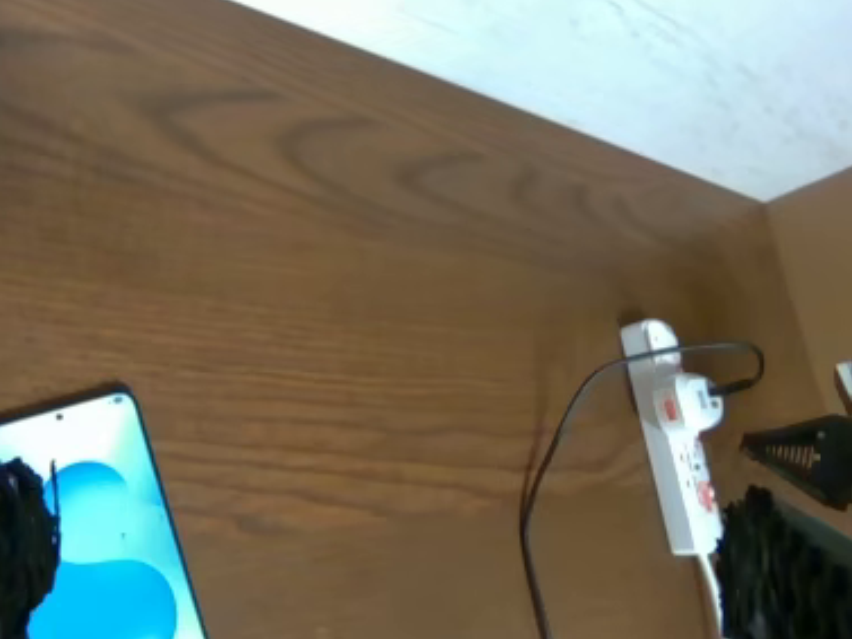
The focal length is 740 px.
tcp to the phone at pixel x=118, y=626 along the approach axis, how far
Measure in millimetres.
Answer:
154
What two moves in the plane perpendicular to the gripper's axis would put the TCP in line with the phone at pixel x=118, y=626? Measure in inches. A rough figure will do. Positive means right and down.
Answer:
(-5, 8)
